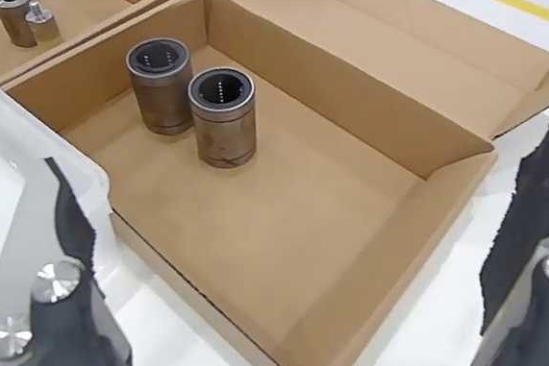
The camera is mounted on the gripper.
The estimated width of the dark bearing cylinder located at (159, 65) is 47 mm.
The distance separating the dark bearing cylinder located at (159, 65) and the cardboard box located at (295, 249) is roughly 197 mm.
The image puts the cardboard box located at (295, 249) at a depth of 353 mm.
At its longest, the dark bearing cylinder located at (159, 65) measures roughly 83 mm.
